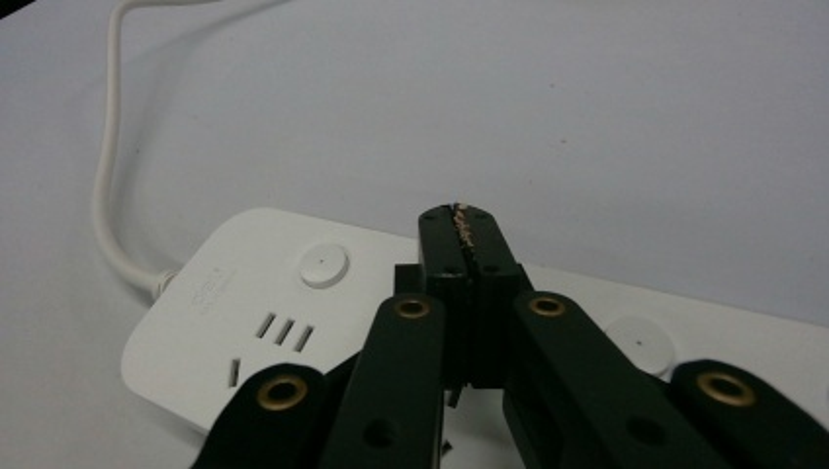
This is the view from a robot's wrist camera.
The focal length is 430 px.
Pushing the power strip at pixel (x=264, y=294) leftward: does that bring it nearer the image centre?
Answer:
No
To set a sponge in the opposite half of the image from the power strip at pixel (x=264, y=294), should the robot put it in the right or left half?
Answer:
Right
